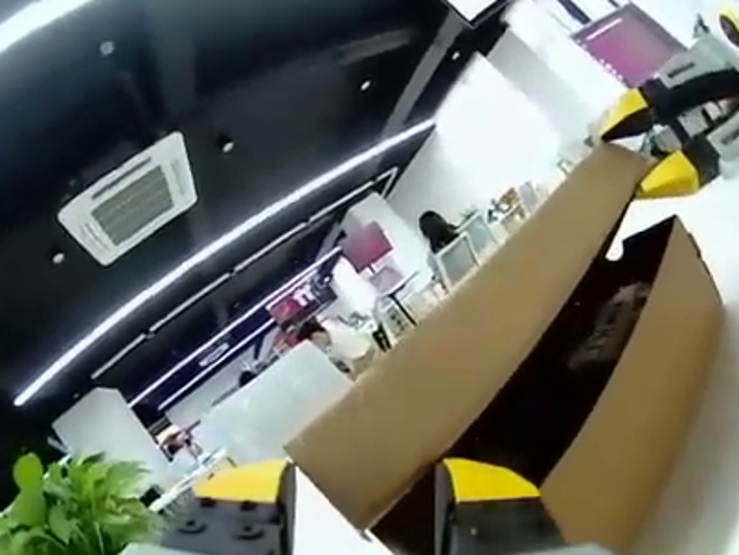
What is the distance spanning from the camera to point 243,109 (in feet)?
8.921

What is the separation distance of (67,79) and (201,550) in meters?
2.287

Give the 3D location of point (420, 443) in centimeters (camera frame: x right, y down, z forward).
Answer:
(1.8, 5.7, 12.3)

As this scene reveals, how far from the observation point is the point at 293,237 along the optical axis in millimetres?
5411

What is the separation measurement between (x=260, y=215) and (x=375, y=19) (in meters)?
2.517

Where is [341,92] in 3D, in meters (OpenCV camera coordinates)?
(-0.265, -1.806, 3.473)

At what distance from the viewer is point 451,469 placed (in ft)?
0.339

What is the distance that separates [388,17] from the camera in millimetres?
2908

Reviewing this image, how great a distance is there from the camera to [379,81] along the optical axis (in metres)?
3.759

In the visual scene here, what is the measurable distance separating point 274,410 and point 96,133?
1.977m

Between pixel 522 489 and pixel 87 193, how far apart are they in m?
2.544

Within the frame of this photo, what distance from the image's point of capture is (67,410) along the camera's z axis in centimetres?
377.3

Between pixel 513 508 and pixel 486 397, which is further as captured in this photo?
pixel 486 397

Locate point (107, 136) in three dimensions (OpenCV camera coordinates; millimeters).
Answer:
(-1607, -895, 1880)

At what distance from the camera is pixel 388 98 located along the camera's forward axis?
13.904 ft

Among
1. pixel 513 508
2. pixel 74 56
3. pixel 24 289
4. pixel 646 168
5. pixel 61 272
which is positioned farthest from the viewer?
pixel 61 272

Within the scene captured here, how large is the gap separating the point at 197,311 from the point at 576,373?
17.826ft

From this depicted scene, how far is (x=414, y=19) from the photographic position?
314.1cm

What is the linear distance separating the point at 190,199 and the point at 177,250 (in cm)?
90.8

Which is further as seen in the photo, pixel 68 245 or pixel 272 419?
pixel 68 245

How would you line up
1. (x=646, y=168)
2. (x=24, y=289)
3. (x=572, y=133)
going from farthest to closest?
(x=572, y=133) > (x=24, y=289) > (x=646, y=168)

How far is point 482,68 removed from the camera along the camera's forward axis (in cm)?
450.1

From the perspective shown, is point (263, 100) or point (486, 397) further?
point (263, 100)
